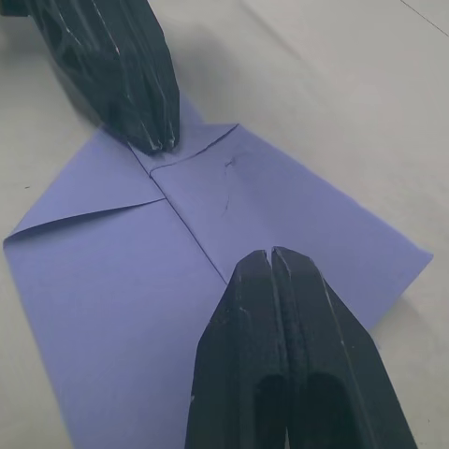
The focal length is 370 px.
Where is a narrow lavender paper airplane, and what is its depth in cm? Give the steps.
Location: (122, 257)
Edge pixels: (41, 353), (315, 177)
Size in pixels = sqrt((315 - 41)^2 + (353 - 177)^2) = 326 px
Real size ≈ 9.6 cm
Distance from the camera = focal length * real size / size in pixels = 370 * 9.6 / 326 = 10.9 cm
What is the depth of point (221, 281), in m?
0.10
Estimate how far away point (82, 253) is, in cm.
9.8
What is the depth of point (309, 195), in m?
0.12
